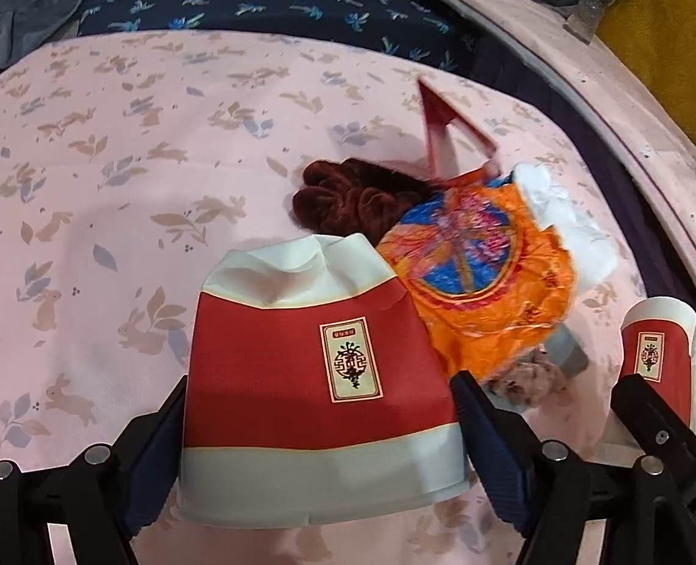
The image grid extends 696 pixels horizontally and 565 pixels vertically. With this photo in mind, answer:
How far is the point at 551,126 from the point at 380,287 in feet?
1.339

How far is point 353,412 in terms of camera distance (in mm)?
98

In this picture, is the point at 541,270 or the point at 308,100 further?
the point at 308,100

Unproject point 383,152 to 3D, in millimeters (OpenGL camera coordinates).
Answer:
(26, 93, -258)

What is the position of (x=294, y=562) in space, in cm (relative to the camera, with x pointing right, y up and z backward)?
(-2.0, -11.8, -12.4)

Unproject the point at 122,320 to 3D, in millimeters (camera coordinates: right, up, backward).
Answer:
(-106, -18, -154)

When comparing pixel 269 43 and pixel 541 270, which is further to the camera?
pixel 269 43

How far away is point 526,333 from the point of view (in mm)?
156

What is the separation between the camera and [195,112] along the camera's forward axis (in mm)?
233

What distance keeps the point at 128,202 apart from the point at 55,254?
53 millimetres

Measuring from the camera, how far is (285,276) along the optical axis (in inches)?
4.61

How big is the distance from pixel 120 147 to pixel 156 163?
1.40 inches

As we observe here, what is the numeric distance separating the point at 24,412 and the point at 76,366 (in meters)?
0.038

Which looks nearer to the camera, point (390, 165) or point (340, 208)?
point (340, 208)

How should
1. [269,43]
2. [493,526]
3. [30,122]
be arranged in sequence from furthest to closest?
1. [269,43]
2. [30,122]
3. [493,526]

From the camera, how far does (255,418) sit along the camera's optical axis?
0.310 ft

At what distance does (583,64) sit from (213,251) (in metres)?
0.769

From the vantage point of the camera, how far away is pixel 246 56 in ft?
0.937

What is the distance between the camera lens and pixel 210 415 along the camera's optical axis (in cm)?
9.3

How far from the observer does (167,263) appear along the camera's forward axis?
17.3 centimetres

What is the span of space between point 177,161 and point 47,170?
98 millimetres

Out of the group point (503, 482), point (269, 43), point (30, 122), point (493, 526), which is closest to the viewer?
point (503, 482)

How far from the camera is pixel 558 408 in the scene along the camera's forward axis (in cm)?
19.1
